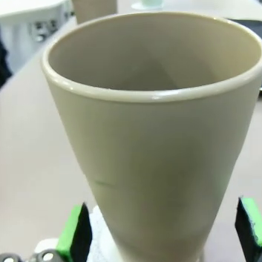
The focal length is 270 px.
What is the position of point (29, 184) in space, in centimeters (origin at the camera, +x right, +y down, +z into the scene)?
(-10.2, 5.4, 25.8)

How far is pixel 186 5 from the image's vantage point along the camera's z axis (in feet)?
2.466

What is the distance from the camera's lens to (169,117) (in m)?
0.072

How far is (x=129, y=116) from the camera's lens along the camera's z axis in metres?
0.073

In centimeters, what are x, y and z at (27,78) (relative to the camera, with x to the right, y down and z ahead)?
(-18.0, -8.9, 44.4)

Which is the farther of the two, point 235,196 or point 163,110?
point 235,196

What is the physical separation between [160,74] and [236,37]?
0.043 m

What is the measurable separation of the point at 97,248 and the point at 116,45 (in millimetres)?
156

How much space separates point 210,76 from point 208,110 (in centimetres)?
5.1

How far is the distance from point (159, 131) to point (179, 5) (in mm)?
782

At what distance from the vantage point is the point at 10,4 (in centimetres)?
122.6

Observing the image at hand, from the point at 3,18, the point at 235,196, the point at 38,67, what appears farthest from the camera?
the point at 3,18

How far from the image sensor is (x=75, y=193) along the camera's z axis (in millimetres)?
246

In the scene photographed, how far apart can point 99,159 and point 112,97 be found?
0.028 metres

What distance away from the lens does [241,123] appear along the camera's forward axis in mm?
86

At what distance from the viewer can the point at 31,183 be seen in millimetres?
259

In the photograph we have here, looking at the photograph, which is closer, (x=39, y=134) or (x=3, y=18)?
(x=39, y=134)

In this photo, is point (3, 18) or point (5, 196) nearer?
point (5, 196)

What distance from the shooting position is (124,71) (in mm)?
126

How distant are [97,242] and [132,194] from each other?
12.9 cm

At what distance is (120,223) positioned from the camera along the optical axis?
0.121 metres

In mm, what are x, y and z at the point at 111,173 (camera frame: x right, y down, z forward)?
(-7, 15, 93)

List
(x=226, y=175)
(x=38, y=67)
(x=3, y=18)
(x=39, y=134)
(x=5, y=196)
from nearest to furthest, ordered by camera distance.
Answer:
(x=226, y=175)
(x=5, y=196)
(x=39, y=134)
(x=38, y=67)
(x=3, y=18)
